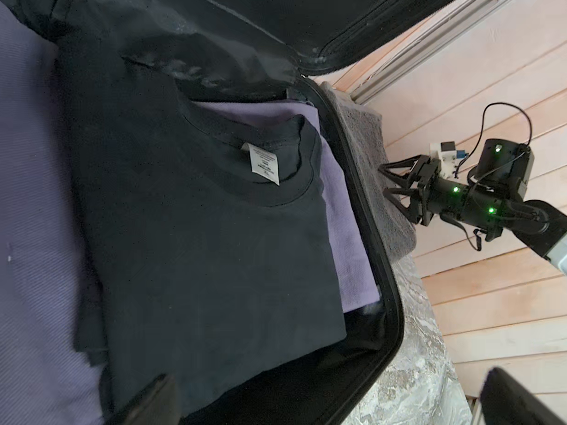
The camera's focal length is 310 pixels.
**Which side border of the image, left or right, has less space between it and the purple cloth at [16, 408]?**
left

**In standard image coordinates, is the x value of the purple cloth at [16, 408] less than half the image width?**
yes

